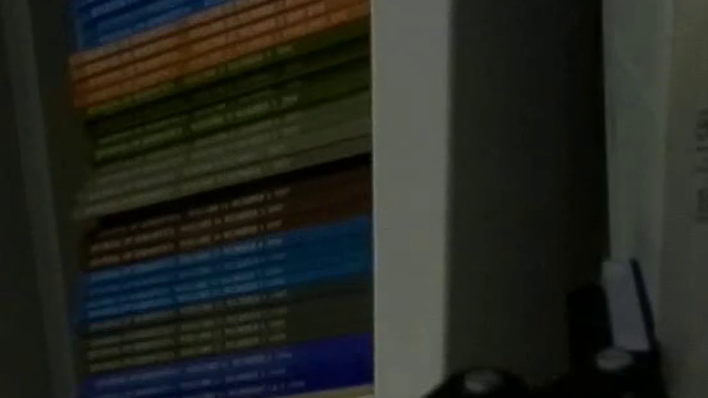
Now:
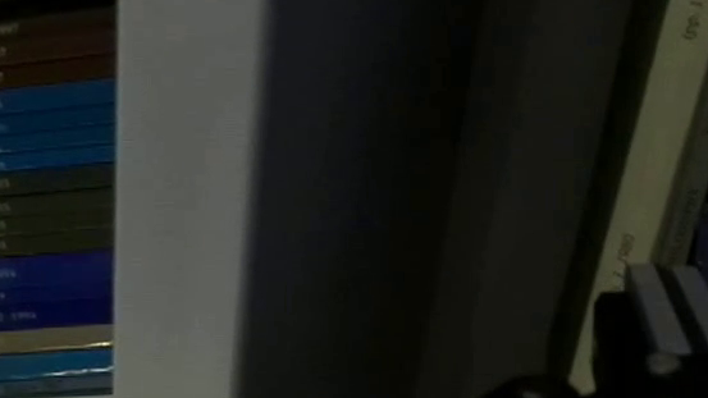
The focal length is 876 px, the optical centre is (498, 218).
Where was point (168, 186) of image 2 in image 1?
[400, 282]
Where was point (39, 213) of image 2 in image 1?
[305, 312]
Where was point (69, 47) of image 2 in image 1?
[322, 200]
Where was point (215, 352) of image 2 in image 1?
[430, 377]
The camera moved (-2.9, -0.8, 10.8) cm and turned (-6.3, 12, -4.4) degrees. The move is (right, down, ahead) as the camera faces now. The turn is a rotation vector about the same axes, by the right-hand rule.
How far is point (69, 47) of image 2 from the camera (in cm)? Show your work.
Same point in image 1: (322, 200)
Lens distortion: small
Without the rotation = (322, 200) rotated by (6.3, -12, 4.4) degrees = (123, 76)
Shift in x = 123 − 69 = 54 px
Pixels from centre = 123 − 498 = -375 px
Depth = (focal length × move right − pixels from centre × move ahead) ÷ shift = (876 × (-2.9) − (-375) × 10.8) ÷ 54 = (-2540.4 − (-4050)) ÷ 54 = 1509.6 ÷ 54 = 28.0 cm
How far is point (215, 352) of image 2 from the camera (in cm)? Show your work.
Same point in image 1: (430, 377)
Lens distortion: small
Without the rotation = (430, 377) rotated by (6.3, -12, 4.4) degrees = (233, 270)
Shift in y = 270 − 352 = -82 px
Pixels from centre = 270 − 218 = 52 px
Depth = (focal length × move down − pixels from centre × move ahead) ÷ shift = (876 × (-0.8) − 52 × 10.8) ÷ (-82) = (-700.8 − 561.6) ÷ (-82) = -1262.4 ÷ (-82) = 15.4 cm
